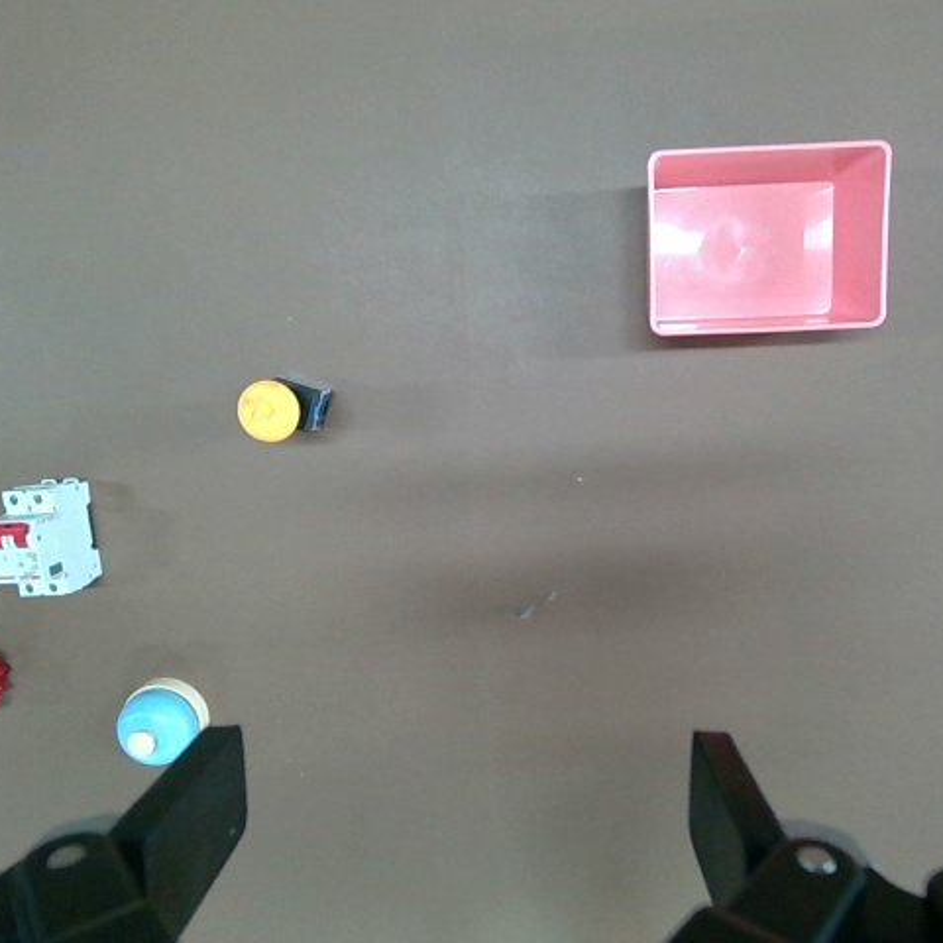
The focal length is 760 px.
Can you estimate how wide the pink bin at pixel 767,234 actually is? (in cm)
14.8
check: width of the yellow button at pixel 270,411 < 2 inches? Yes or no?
Yes.
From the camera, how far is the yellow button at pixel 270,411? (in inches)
18.6
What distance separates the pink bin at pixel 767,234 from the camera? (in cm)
51.9
